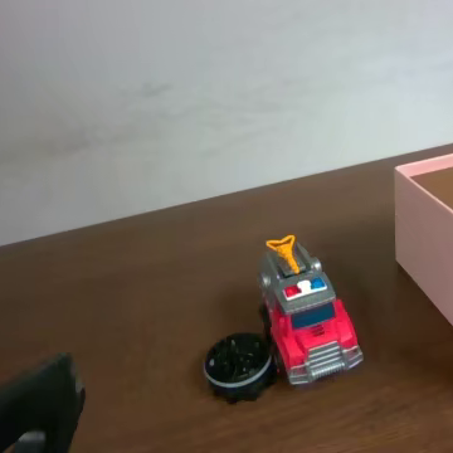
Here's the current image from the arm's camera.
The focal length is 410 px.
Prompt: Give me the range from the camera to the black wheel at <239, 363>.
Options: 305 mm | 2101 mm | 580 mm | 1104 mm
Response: 305 mm

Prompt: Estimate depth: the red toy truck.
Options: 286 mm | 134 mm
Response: 286 mm

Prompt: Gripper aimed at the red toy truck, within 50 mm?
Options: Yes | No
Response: No

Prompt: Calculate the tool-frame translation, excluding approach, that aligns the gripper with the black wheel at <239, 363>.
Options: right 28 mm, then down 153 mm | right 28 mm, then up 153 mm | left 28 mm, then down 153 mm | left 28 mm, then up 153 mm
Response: left 28 mm, then down 153 mm

